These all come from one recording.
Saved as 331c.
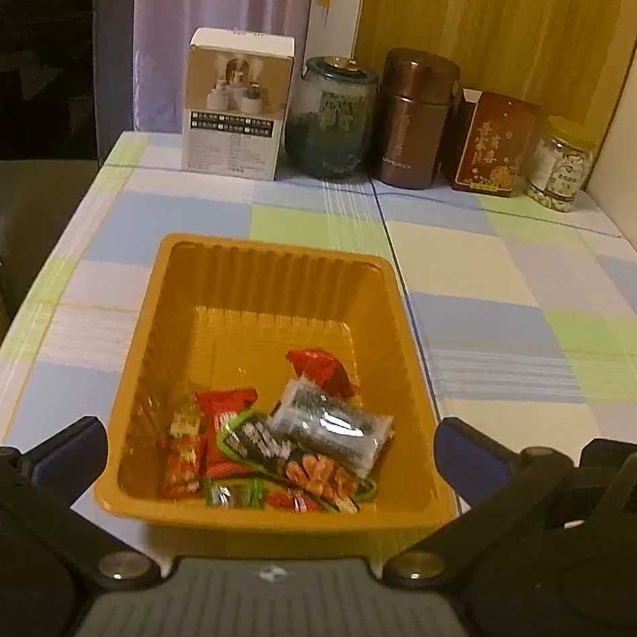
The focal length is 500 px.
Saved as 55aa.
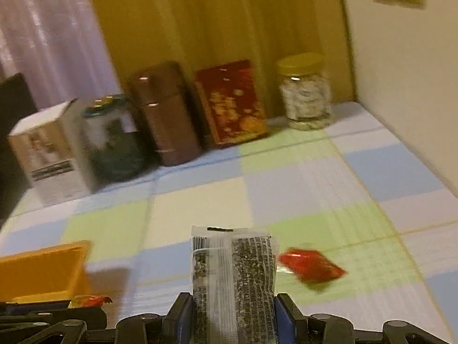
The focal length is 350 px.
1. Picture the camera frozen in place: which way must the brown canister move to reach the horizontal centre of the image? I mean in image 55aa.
right
